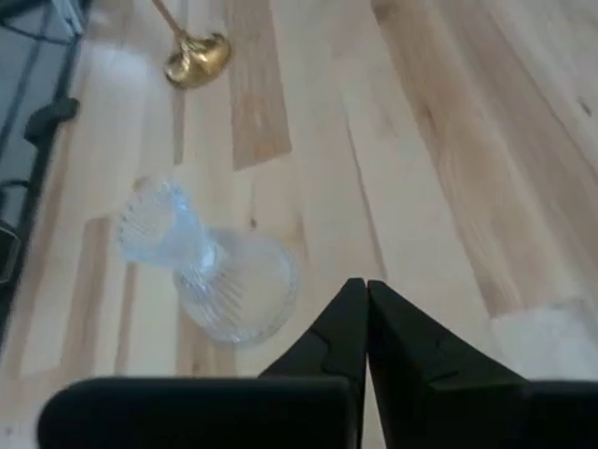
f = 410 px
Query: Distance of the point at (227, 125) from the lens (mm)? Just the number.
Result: 324
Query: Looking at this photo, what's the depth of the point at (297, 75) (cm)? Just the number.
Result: 32.4
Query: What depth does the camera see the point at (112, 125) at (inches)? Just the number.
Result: 14.9
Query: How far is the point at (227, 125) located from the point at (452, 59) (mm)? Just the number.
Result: 174
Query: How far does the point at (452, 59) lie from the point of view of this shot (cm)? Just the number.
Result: 27.5
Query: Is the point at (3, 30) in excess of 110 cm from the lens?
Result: no
